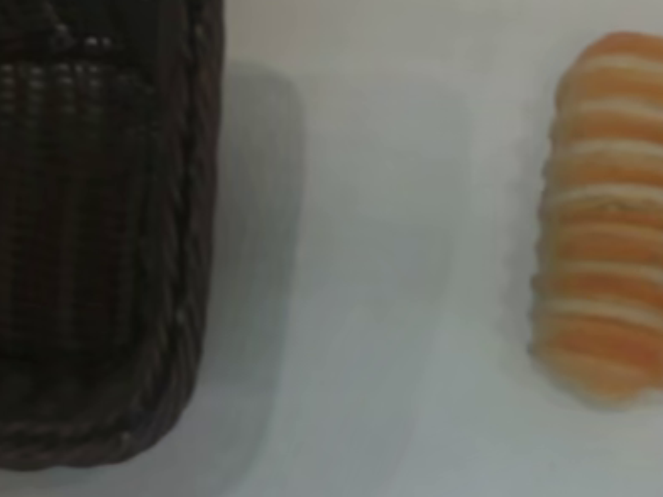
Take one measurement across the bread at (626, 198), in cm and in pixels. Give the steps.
Actual span ≈ 14.5 cm
Edges: (607, 399), (643, 36)
Span in the image = sqrt((643 - 607)^2 + (399 - 36)^2) = 365 px
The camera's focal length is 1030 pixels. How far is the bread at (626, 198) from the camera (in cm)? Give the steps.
Depth = focal length * actual span / span in the image = 1030 * 14.5 / 365 = 40.9 cm
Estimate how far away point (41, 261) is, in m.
0.422
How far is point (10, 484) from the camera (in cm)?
40.9
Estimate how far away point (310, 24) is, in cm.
45.9
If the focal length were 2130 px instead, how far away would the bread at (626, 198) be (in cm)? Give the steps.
Depth = focal length * actual span / span in the image = 2130 * 14.5 / 365 = 84.6 cm
